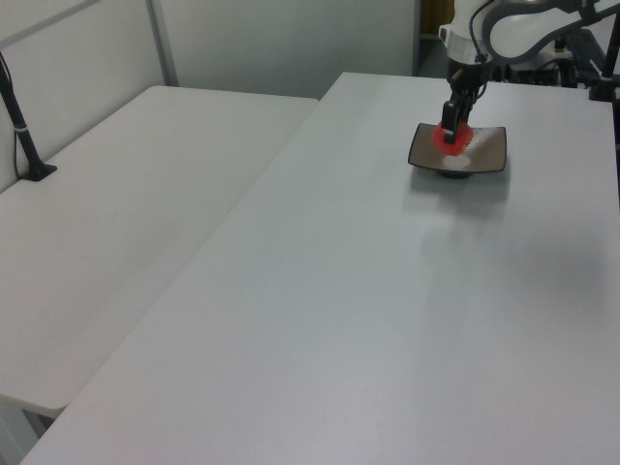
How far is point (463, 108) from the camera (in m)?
1.156
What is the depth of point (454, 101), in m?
1.131
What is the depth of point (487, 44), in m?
0.957
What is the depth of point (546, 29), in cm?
90.2
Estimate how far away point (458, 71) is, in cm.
110.5
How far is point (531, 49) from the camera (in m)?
0.929
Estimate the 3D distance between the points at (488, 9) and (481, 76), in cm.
13.5
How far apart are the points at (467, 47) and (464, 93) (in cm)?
10.1
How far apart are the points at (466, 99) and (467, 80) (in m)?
0.049
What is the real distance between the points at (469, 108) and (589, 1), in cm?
37.5
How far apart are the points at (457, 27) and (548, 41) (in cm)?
18.5
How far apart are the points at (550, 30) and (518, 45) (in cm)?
4.9
